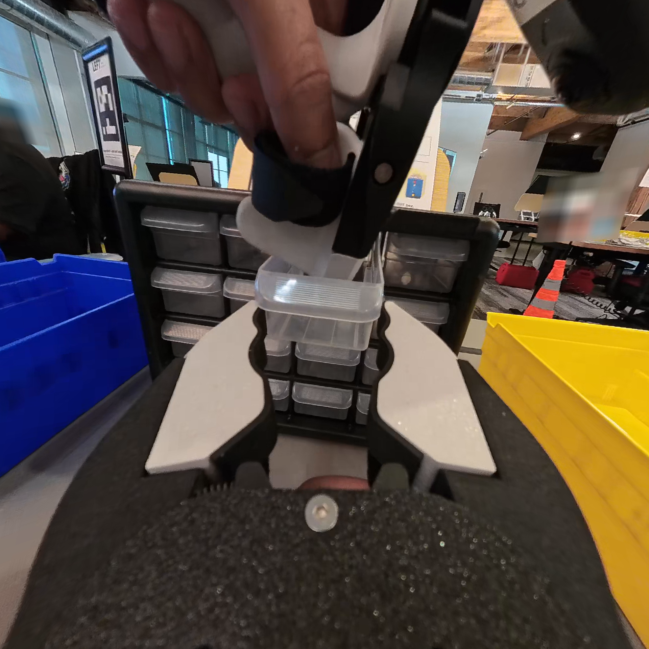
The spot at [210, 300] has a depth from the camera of 229 mm.
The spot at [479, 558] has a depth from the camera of 44 mm.
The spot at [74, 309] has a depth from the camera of 432 mm.
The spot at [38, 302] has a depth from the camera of 383 mm.
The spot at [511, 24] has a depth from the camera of 3572 mm.
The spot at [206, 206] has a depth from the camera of 187 mm.
